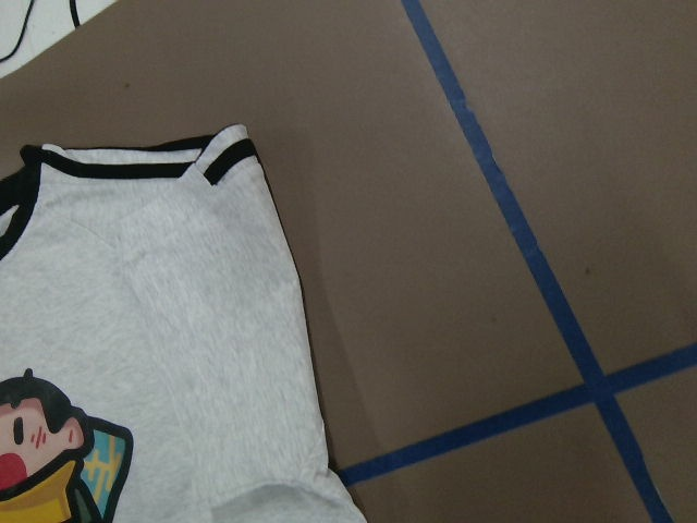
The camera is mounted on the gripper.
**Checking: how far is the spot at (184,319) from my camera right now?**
Approximately 0.336 metres.

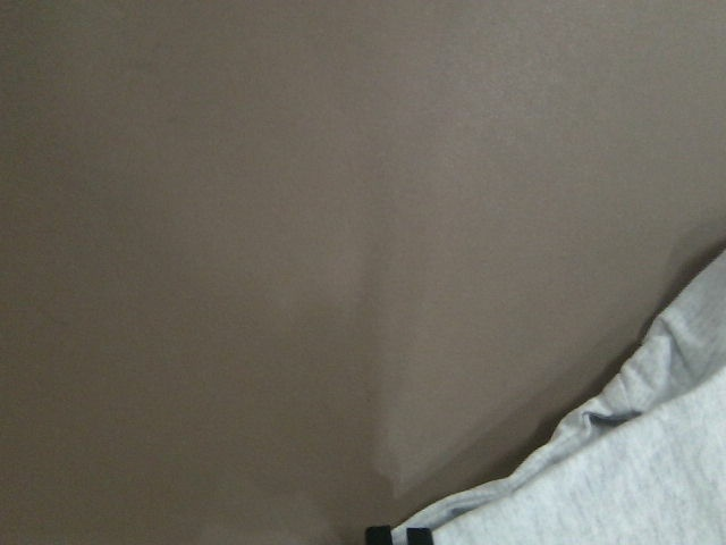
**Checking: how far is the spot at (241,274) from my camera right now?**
Approximately 0.146 metres.

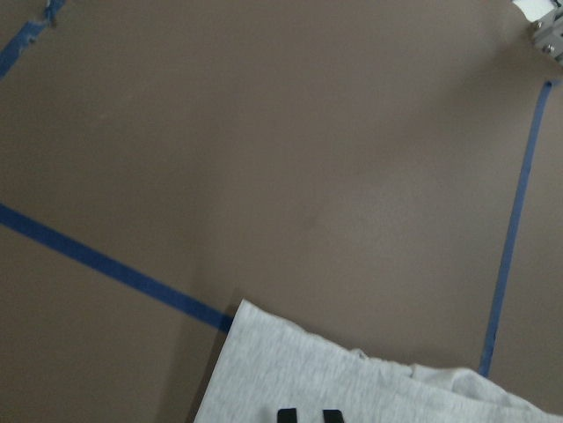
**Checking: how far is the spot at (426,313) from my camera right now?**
Approximately 0.312 metres.

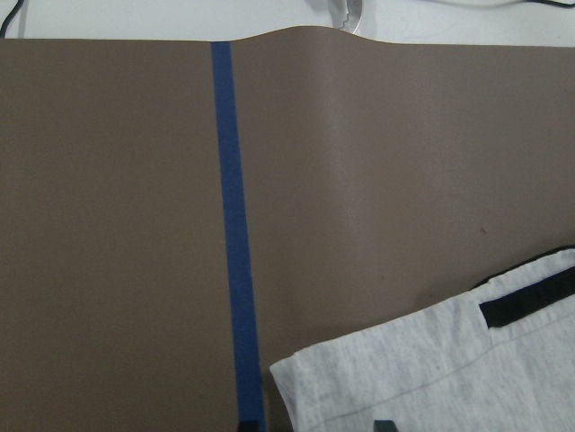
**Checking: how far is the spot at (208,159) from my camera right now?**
Approximately 0.199 metres.

